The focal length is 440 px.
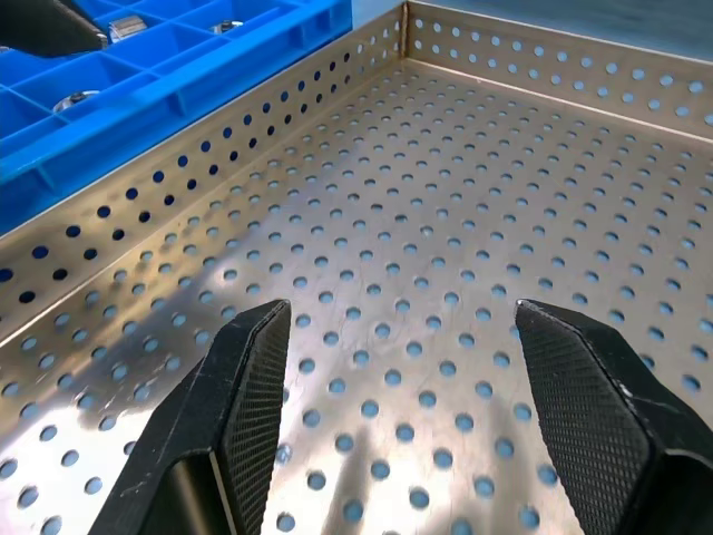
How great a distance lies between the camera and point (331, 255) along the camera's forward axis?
214mm

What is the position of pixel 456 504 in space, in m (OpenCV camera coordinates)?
(0.035, 0.078, 0.143)

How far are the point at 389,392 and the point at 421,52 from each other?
273 millimetres

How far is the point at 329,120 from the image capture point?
11.44 inches

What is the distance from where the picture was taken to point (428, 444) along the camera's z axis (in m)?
0.156

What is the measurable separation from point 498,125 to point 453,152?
42mm

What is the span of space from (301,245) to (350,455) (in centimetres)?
10.5

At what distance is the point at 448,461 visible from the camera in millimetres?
151

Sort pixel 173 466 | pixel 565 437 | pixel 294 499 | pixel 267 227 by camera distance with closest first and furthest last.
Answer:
1. pixel 173 466
2. pixel 565 437
3. pixel 294 499
4. pixel 267 227

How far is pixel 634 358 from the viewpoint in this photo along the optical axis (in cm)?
7.0

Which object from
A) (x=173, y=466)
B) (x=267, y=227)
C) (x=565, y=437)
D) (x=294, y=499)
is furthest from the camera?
(x=267, y=227)

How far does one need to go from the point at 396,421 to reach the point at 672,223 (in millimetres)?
175

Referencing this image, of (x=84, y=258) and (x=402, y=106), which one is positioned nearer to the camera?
(x=84, y=258)

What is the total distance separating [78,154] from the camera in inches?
7.36

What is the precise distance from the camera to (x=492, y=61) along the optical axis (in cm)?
30.8

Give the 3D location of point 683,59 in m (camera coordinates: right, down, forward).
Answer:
(0.186, -0.117, 0.242)

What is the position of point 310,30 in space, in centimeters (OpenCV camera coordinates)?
(-2.6, -14.9, 27.0)

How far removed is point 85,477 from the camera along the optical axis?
6.05 inches

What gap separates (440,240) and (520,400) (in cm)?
8.6

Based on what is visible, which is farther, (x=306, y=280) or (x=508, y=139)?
(x=508, y=139)

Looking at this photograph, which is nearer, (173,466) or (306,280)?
(173,466)

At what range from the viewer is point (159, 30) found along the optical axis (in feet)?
0.985

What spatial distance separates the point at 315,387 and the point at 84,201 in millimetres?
131
